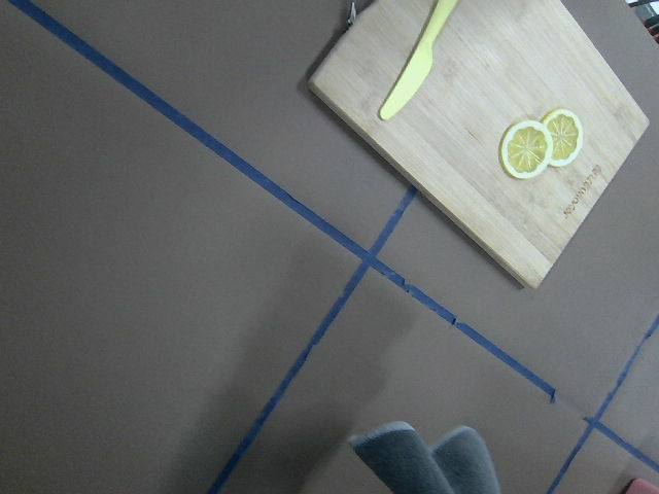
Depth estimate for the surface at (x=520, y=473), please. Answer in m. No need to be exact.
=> Around 0.59 meters
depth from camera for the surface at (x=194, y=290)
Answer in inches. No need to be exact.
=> Around 17 inches
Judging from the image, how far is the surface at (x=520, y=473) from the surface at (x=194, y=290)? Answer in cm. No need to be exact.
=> Around 46 centimeters
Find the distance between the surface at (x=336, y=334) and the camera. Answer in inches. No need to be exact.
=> Around 19 inches
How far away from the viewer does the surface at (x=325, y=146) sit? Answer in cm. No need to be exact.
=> Around 45 centimeters
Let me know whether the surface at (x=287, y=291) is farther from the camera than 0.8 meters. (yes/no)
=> No
